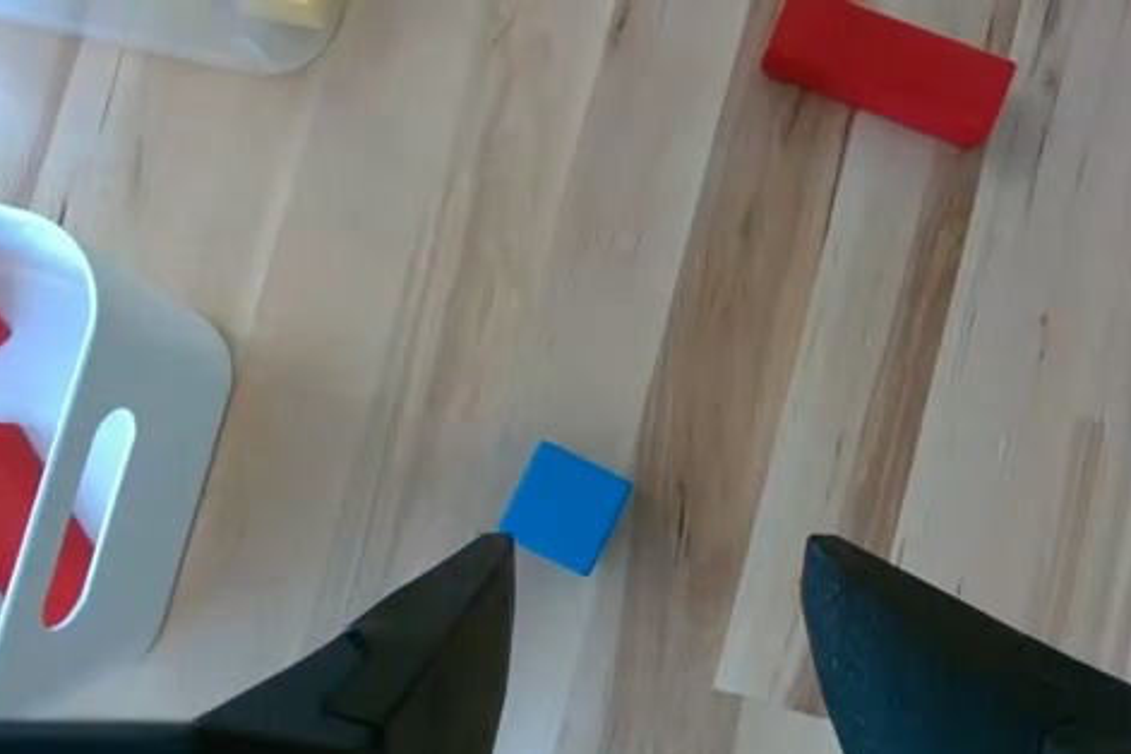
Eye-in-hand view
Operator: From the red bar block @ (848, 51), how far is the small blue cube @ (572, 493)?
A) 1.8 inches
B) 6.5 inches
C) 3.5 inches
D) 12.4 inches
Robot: B
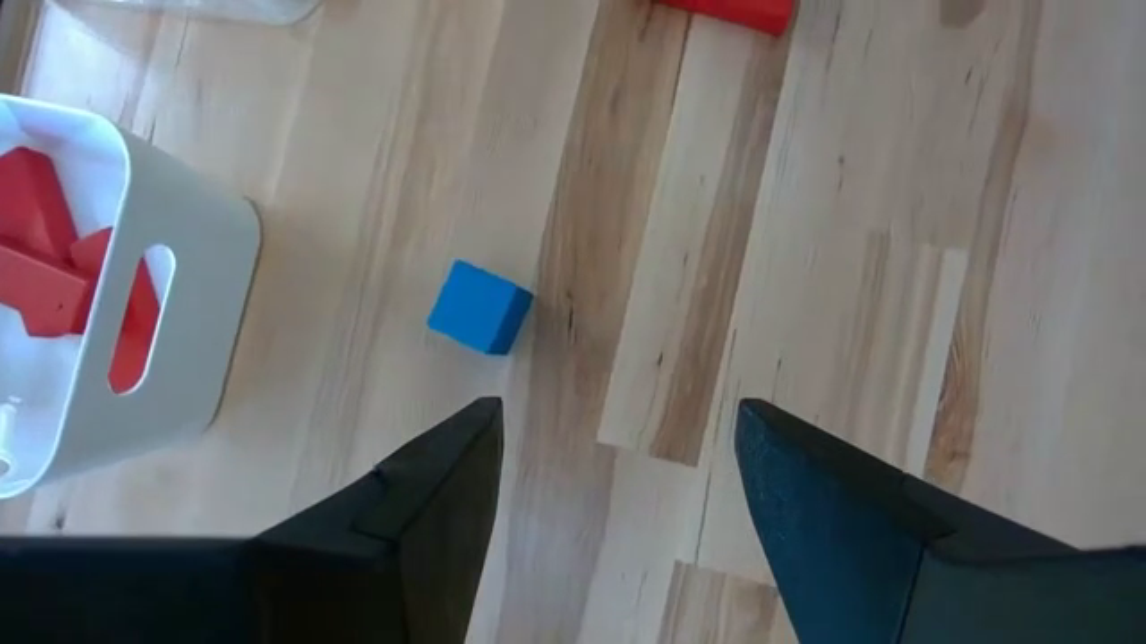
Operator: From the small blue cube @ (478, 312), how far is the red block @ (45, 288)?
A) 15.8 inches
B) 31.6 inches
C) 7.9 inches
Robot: C
